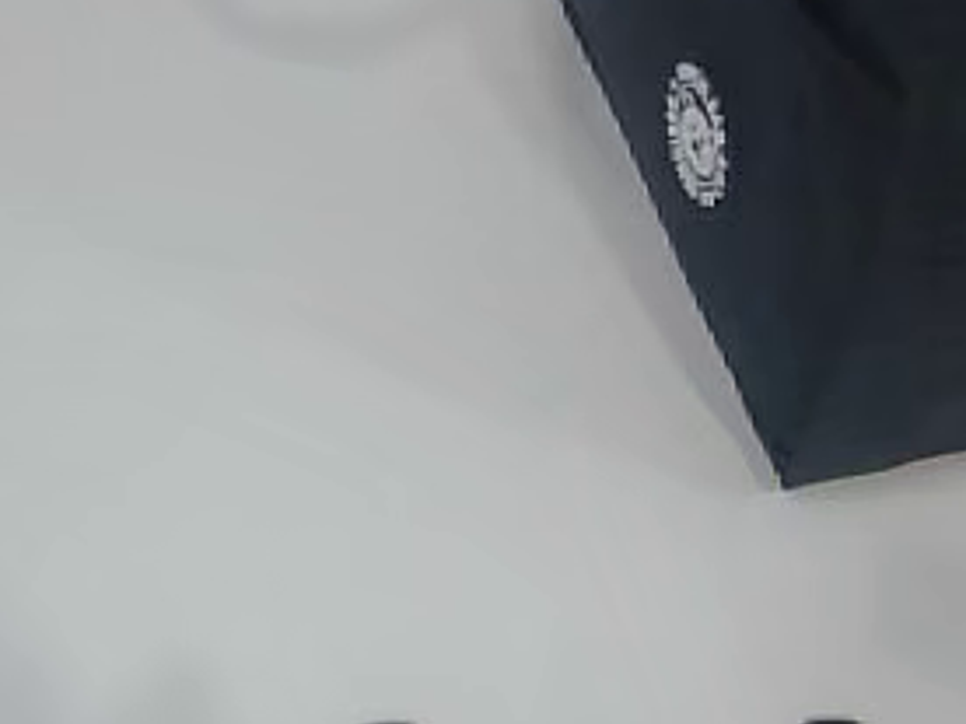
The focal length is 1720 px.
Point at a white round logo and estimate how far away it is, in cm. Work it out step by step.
Pixel: (694, 110)
Edges: (696, 64), (696, 201)
Apparent size = 201 − 64 = 137 px
Actual size ≈ 3.4 cm
Distance = focal length × actual size / apparent size = 1720 × 3.4 / 137 = 42.7 cm
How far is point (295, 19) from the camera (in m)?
0.532
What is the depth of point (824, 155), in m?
0.351
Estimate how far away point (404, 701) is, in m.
0.386
